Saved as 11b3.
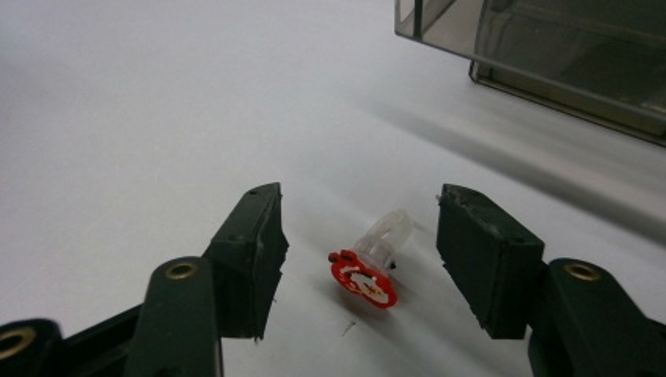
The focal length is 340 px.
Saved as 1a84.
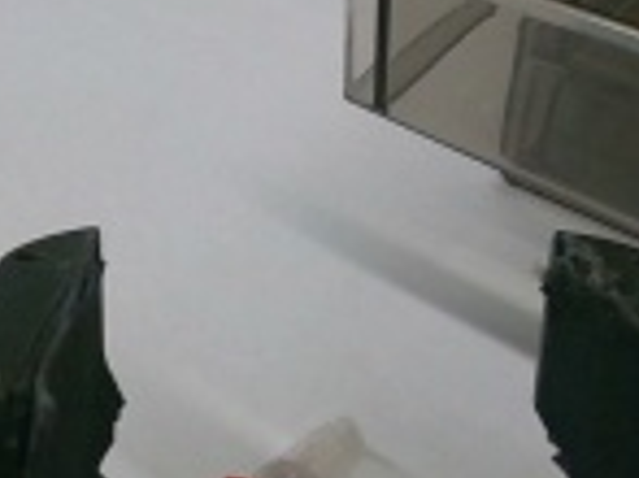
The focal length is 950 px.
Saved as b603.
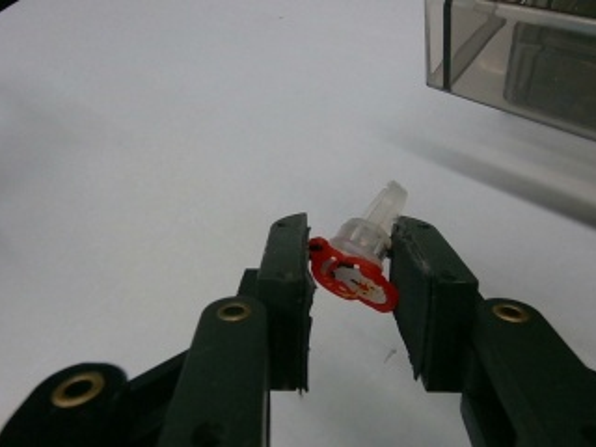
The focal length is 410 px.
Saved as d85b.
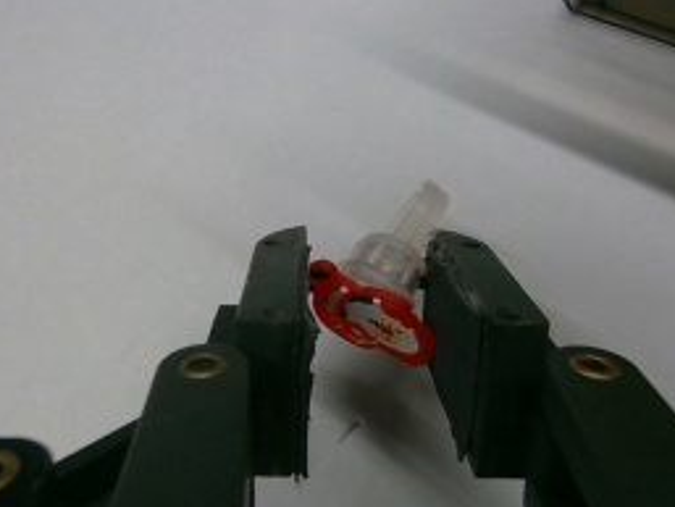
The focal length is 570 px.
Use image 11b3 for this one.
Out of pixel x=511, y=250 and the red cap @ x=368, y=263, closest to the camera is pixel x=511, y=250.
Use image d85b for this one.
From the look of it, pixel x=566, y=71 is 16 centimetres from the camera.
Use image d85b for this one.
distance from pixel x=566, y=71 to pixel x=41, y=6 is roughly 18 centimetres
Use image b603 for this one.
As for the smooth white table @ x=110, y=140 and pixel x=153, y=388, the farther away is the smooth white table @ x=110, y=140.
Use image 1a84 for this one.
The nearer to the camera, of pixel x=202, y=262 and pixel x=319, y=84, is pixel x=202, y=262.
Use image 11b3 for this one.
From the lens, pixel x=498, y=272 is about 7 centimetres away.
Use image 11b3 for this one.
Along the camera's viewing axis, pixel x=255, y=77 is 20 centimetres out.
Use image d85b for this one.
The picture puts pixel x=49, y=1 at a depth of 20 centimetres.
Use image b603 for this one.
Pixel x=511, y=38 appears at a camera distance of 9 centimetres.
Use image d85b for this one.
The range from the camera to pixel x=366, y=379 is 12 centimetres.
